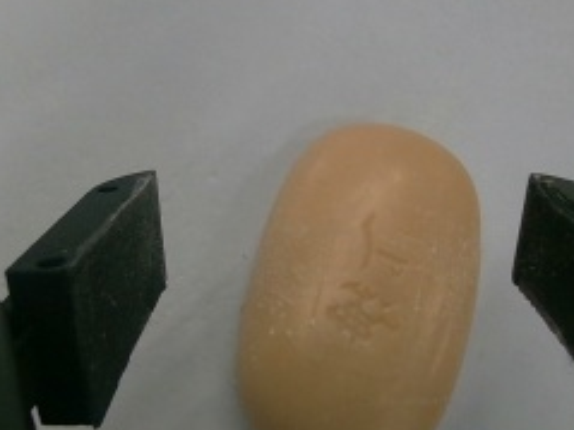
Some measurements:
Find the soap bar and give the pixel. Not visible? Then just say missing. (361, 296)
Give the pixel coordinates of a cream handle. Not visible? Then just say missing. missing
